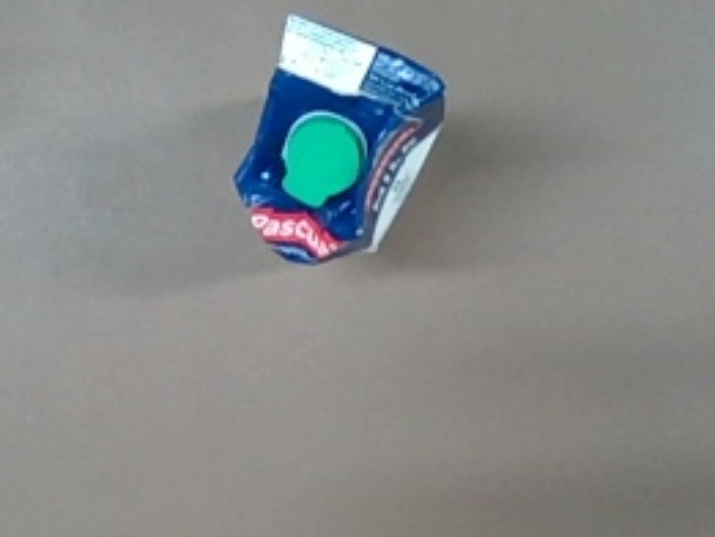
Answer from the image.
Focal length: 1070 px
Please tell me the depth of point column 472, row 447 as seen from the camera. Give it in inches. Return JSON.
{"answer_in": 25}
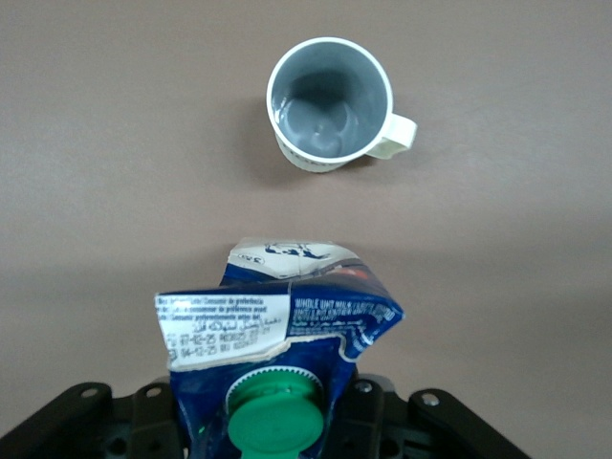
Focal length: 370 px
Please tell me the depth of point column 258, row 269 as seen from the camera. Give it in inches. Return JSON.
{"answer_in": 7}
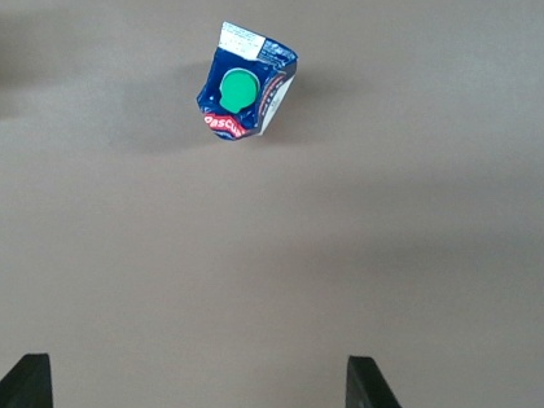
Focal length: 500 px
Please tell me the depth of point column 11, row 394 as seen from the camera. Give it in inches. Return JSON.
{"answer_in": 5}
